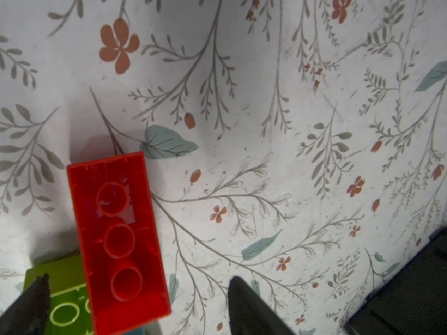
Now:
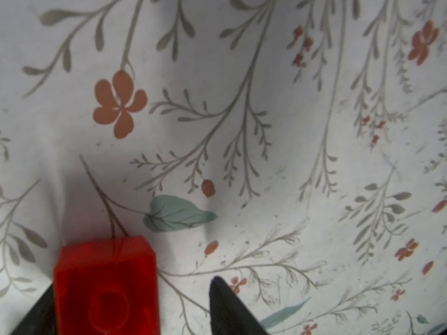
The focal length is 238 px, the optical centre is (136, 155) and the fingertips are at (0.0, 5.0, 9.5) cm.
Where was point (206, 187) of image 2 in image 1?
[188, 120]
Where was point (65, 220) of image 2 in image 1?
[78, 144]
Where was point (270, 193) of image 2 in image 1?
[239, 127]
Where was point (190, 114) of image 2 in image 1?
[172, 56]
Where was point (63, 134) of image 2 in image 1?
[77, 68]
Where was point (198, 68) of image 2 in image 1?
[176, 19]
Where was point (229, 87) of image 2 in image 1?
[200, 35]
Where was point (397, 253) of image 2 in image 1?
[348, 189]
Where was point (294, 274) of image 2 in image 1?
[265, 205]
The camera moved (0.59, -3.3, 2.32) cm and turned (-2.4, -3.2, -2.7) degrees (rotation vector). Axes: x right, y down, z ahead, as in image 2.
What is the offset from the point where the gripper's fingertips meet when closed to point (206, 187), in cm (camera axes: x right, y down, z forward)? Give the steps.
Match in image 1: (188, 120)
Lens distortion: small
With the camera's turn undone = (188, 120) rotated by (2.4, 3.2, 2.7) degrees = (204, 112)
Parallax in y = 112 − 187 = -75 px
Pixels from centre = 112 − 155 = -43 px
Depth = (focal length × move down − pixels from centre × move ahead) ÷ parallax = (238 × (-3.3) − (-43) × 2.32) ÷ (-75) = (-785.4 − (-99.76)) ÷ (-75) = -685.64 ÷ (-75) = 9.1 cm
Right of the camera = (x − centre x) × depth ÷ focal length = (206 − 136) × 9.1 ÷ 238 = 2.7 cm
Down from the camera = (y − centre y) × depth ÷ focal length = (187 − 155) × 9.1 ÷ 238 = 1.2 cm
Offset = (right, down, depth) − fingertips = (2.7, 1.2, 9.1) − (0.0, 5.0, 9.5) = (2.7, -3.8, -0.4) cm
Between the fingers? no
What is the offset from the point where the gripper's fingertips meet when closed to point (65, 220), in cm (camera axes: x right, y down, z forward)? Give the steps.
Match in image 1: (78, 144)
Lens distortion: small
With the camera's turn undone = (78, 144) rotated by (2.4, 3.2, 2.7) degrees = (93, 132)
Parallax in y = 132 − 220 = -88 px
Pixels from centre = 132 − 155 = -23 px
Depth = (focal length × move down − pixels from centre × move ahead) ÷ parallax = (238 × (-3.3) − (-23) × 2.32) ÷ (-88) = (-785.4 − (-53.36)) ÷ (-88) = -732.04 ÷ (-88) = 8.3 cm
Right of the camera ≈ -2.5 cm
Down from the camera ≈ 2.1 cm
Offset = (right, down, depth) − fingertips = (-2.5, 2.1, 8.3) − (0.0, 5.0, 9.5) = (-2.5, -2.9, -1.2) cm
Between the fingers? no
